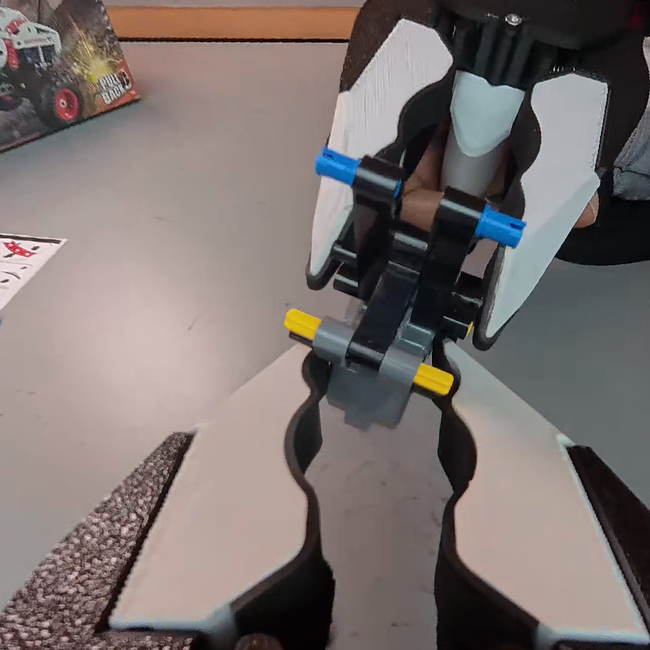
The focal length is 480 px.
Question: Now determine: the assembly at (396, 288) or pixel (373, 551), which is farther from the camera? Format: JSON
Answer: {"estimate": "pixel (373, 551)"}

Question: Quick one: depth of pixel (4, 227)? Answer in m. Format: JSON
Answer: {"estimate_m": 0.393}

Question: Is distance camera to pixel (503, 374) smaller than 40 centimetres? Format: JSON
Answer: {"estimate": true}

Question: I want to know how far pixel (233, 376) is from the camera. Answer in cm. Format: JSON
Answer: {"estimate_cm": 26.0}

